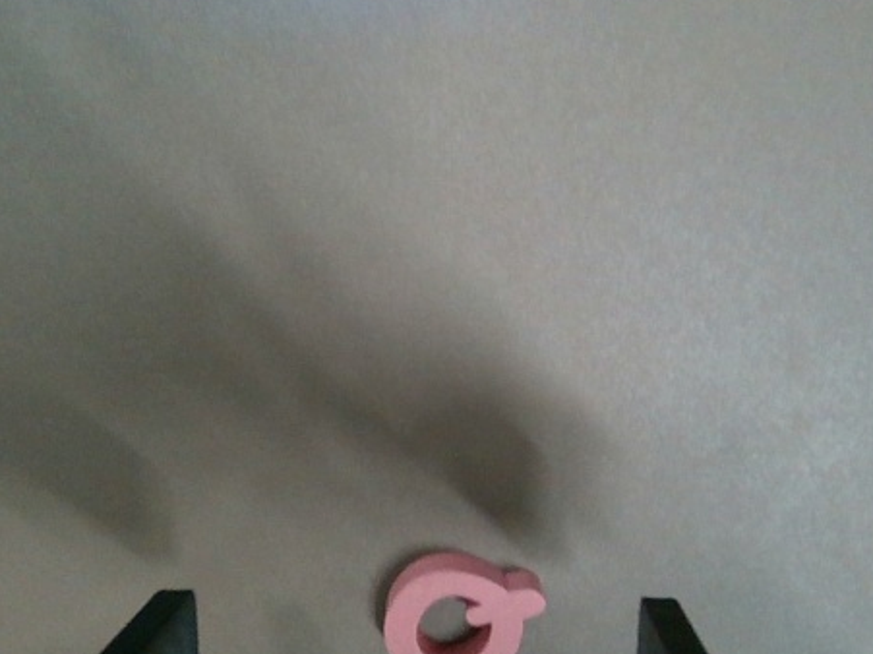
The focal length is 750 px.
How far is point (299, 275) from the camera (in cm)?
16.1
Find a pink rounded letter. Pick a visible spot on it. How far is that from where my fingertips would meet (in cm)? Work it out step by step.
Where the fingertips would meet: pixel (419, 634), depth ≈ 16.4 cm
Pink rounded letter: pixel (502, 598), depth ≈ 17.4 cm
Forward = object depth − fingertip depth = 17.4 − 16.4 = 1.0 cm
Right of the fingertips ≈ 1.9 cm
Down from the fingertips ≈ -0.5 cm
Total distance = √(forward² + right² + down²) = √(1.0² + 1.9² + (-0.5)²) = 2.2 cm
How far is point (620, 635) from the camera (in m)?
0.186
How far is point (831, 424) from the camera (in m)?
0.174
